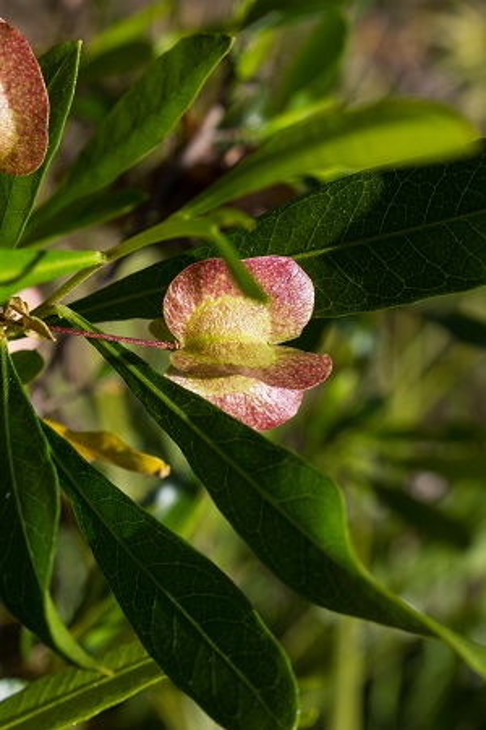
**Question:** Find the true width of the pink-tinged seed pod at 243,339. Answer in mm.
**Answer:** 18

**Question:** How long is the stem of seed pod at 119,339 (mm)?
**Answer:** 14

**Question:** What does the yellowing leaf at 112,451 measure across (mm)?
**Answer:** 3

